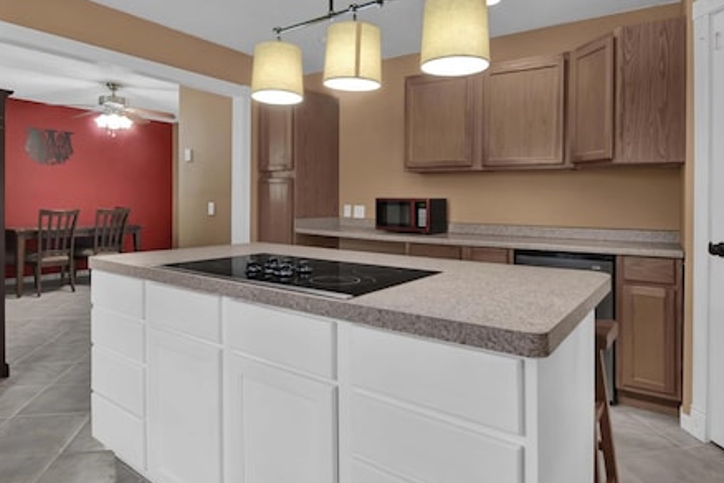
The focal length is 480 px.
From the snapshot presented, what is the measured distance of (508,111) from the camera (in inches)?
135

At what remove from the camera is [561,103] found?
10.6 ft

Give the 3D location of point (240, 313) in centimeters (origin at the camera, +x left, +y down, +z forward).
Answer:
(37, 22, 148)

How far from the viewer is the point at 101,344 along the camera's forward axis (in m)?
2.05

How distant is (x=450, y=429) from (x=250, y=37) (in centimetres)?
360

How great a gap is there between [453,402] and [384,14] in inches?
118

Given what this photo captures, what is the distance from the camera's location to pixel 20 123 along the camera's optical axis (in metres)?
6.15

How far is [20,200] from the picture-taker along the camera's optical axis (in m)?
6.22

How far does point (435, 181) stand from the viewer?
4172 millimetres

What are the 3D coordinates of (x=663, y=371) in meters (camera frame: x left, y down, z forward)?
(-1.64, 0.70, 2.72)

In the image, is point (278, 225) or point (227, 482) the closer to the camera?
point (227, 482)

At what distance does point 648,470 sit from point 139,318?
224cm

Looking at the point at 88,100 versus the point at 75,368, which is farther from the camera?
the point at 88,100

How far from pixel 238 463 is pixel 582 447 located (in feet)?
3.27

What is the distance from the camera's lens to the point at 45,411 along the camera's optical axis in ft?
8.72

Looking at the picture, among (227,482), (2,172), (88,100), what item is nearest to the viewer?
(227,482)

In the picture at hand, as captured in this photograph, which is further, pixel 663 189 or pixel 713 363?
pixel 663 189

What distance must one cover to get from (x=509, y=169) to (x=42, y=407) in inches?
133

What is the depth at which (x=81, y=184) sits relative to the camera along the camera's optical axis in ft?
22.2

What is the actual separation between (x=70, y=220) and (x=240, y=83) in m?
3.46

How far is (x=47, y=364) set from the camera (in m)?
3.37

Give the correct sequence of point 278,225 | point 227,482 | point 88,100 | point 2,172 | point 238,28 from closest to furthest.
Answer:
point 227,482 → point 2,172 → point 238,28 → point 278,225 → point 88,100

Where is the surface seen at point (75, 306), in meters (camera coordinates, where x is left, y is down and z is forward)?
(3.05, 0.69, 5.10)
